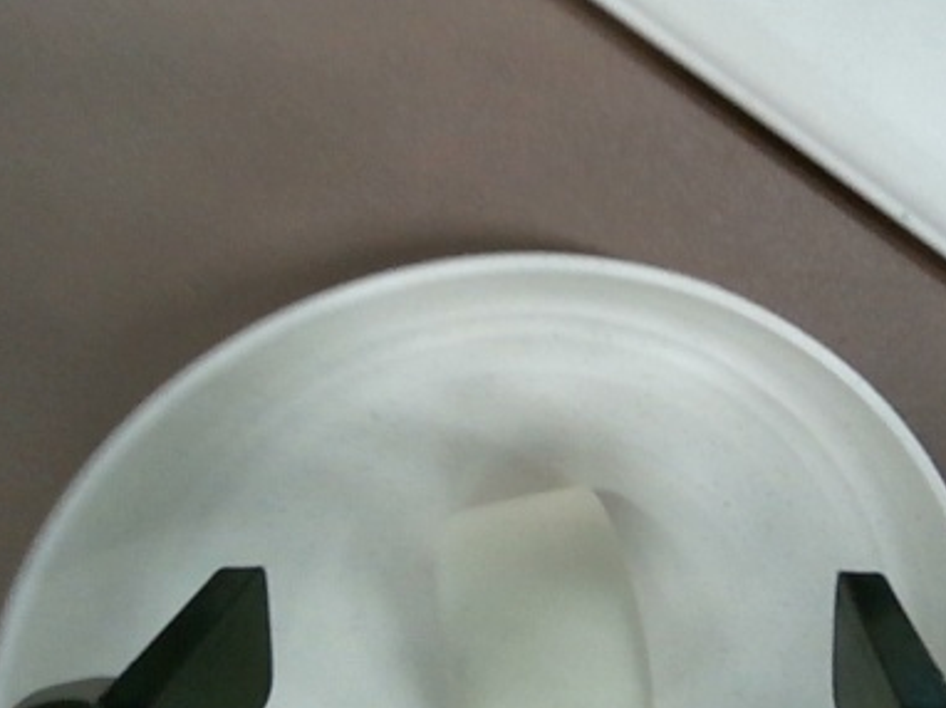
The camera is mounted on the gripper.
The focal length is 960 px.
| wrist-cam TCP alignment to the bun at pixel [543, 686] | Left by 0.2 cm / down by 1.3 cm. |
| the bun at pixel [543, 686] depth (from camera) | 16.9 cm. |
